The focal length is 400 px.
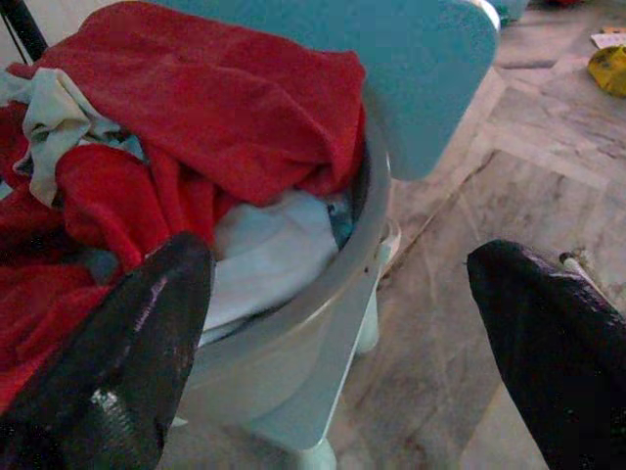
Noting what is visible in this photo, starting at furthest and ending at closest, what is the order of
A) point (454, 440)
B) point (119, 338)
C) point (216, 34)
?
point (454, 440) > point (216, 34) > point (119, 338)

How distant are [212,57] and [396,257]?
0.71 m

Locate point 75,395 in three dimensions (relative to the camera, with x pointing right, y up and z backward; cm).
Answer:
(-3.3, -2.3, -5.4)

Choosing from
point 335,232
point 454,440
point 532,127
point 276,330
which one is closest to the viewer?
point 276,330

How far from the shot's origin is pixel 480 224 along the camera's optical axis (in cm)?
96.6

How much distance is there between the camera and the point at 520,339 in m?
0.08

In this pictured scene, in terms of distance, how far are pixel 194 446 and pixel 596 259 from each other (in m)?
0.95

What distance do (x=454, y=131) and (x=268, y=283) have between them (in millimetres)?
266

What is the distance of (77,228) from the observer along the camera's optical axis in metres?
0.20

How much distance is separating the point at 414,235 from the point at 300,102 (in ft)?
2.43

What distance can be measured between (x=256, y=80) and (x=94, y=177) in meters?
0.12

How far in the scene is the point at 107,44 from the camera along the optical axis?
0.975ft

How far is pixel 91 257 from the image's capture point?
9.00 inches

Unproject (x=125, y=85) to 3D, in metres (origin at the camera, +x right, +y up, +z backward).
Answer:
(-0.126, 0.096, -0.261)

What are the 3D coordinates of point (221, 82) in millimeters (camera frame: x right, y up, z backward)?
(-63, 99, -266)

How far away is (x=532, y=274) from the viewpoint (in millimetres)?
76

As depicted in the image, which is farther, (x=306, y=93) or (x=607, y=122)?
(x=607, y=122)

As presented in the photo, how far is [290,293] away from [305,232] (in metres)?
0.05

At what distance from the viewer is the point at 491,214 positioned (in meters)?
0.98

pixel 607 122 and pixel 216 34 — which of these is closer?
pixel 216 34

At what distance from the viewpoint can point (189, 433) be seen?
70.0 centimetres

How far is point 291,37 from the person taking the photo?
383mm
